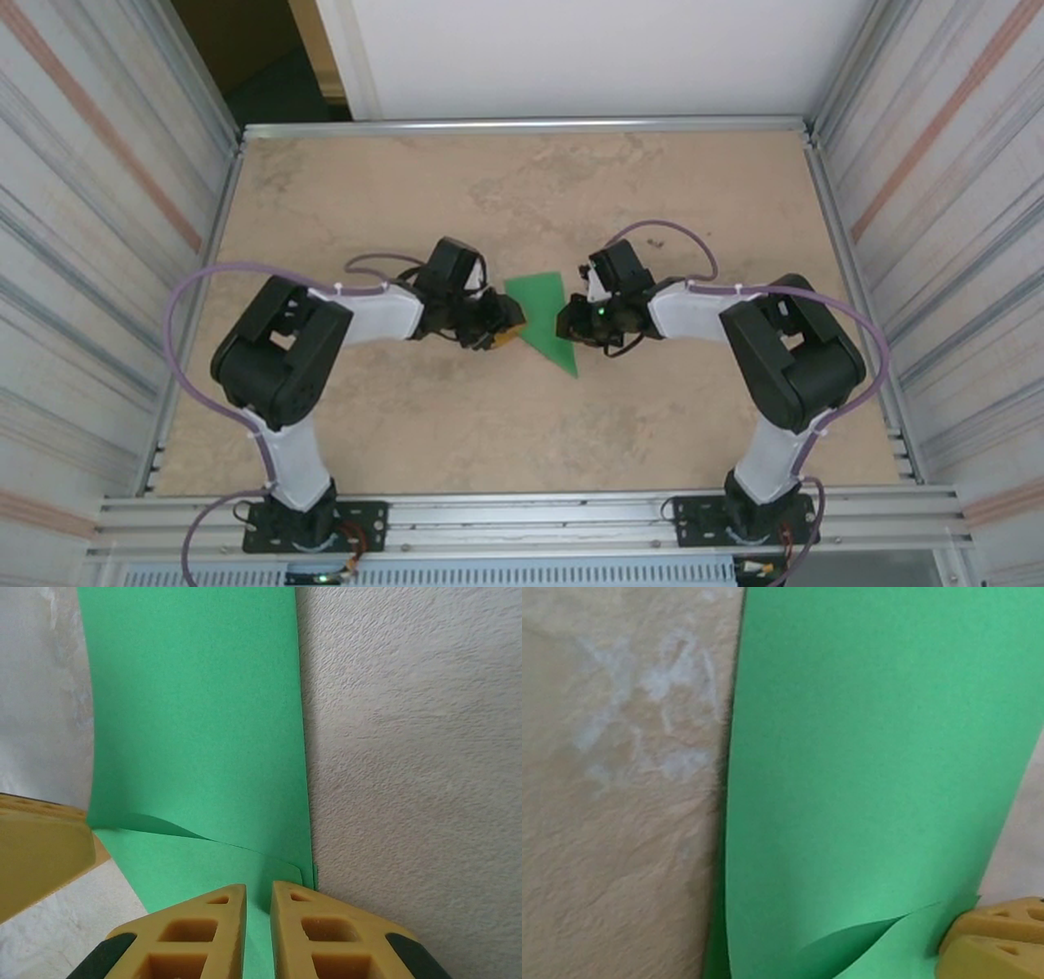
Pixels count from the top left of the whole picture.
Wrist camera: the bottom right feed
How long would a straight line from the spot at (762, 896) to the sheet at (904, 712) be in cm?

4.3cm

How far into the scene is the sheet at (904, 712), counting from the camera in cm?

9.9cm

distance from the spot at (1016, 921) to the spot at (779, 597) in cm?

11.7cm

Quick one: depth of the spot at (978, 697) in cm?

11.5cm

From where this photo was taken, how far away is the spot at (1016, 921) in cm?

14.4cm

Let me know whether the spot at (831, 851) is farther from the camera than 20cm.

No

